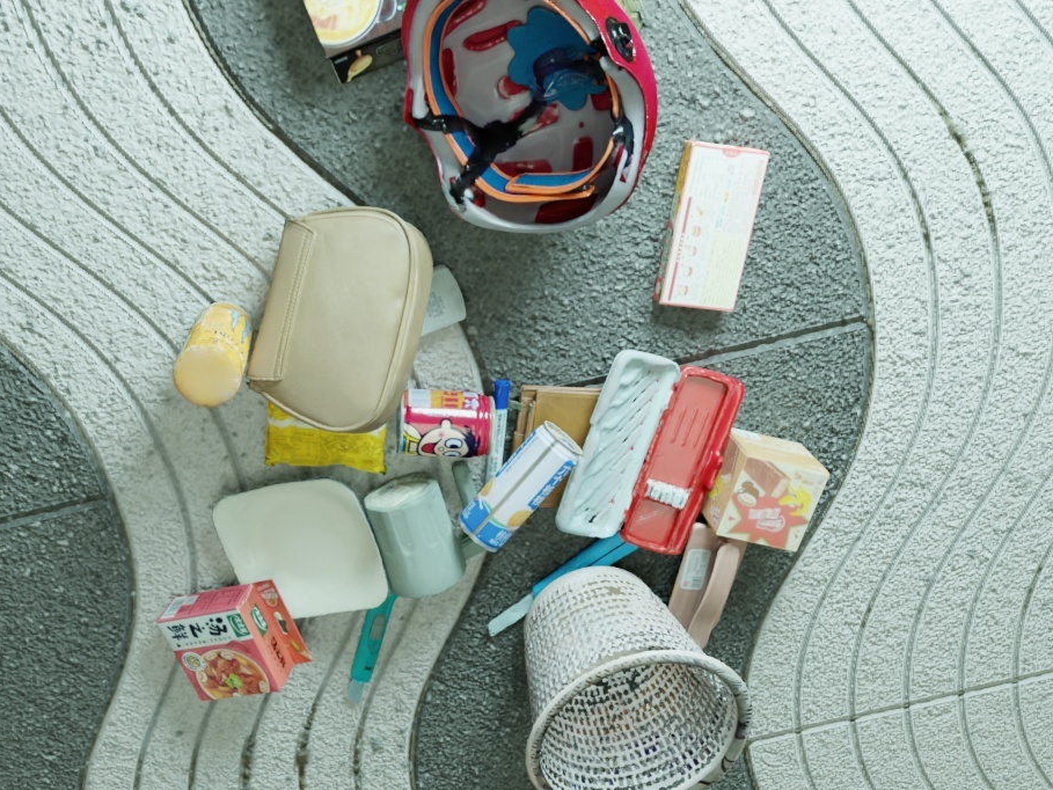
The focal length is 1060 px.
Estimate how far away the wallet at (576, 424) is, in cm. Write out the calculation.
Opposite edges: (579, 387), (542, 507)
Physical size ≈ 13.0 cm
Size in pixels = √((579 − 542)² + (507 − 387)²) = 126 px
Depth = focal length × physical size / size in pixels = 1060 × 13.0 / 126 = 109.4 cm
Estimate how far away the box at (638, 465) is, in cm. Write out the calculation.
Opposite edges: (692, 365), (629, 542)
Physical size ≈ 19.3 cm
Size in pixels = √((692 − 629)² + (542 − 365)²) = 188 px
Depth = focal length × physical size / size in pixels = 1060 × 19.3 / 188 = 108.8 cm
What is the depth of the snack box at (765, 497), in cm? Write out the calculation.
Opposite edges: (787, 440), (749, 543)
Physical size ≈ 11.4 cm
Size in pixels = √((787 − 749)² + (543 − 440)²) = 110 px
Depth = focal length × physical size / size in pixels = 1060 × 11.4 / 110 = 109.9 cm
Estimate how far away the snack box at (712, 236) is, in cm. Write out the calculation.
Opposite edges: (727, 145), (695, 309)
Physical size ≈ 16.1 cm
Size in pixels = √((727 − 695)² + (309 − 145)²) = 167 px
Depth = focal length × physical size / size in pixels = 1060 × 16.1 / 167 = 102.2 cm
